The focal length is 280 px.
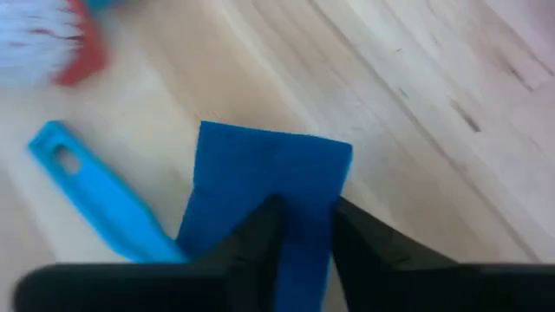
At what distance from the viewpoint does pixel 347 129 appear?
0.418 ft

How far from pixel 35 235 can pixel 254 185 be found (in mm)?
131

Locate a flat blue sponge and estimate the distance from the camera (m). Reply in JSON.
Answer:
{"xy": [259, 165], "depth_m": 0.104}

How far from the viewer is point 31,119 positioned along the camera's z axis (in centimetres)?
15.2

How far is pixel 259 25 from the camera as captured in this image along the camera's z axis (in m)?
0.136

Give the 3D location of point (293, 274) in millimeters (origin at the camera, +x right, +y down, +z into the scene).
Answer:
(5, 42, 99)

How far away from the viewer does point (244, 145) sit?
10.6cm

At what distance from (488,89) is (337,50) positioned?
0.067 m

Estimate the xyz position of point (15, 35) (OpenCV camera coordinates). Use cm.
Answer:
(-11.6, -5.3, 12.3)

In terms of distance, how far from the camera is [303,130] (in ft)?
0.427

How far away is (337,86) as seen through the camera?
12.9cm

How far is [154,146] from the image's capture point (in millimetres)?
140

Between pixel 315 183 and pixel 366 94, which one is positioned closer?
pixel 315 183

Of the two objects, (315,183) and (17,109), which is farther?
(17,109)

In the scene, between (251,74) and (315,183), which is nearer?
(315,183)

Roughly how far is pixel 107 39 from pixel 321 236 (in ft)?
0.483

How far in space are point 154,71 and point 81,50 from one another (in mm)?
36

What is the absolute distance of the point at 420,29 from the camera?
0.125m
